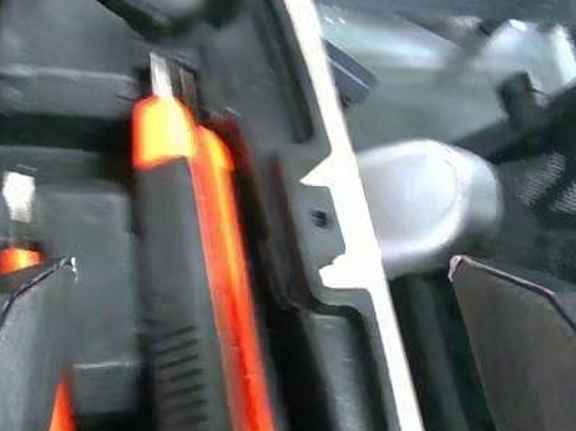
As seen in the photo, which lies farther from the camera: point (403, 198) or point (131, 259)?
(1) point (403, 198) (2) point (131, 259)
1
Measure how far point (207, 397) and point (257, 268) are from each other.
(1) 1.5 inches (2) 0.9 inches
1
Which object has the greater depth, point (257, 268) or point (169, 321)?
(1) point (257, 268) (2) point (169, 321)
1
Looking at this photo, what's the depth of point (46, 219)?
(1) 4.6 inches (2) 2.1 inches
1
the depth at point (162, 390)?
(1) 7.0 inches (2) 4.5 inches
2
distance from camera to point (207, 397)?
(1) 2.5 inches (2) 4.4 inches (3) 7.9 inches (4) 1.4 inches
2
